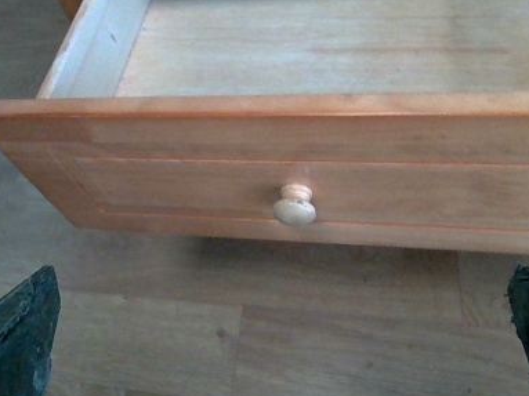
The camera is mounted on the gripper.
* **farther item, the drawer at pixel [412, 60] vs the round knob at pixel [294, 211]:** The drawer
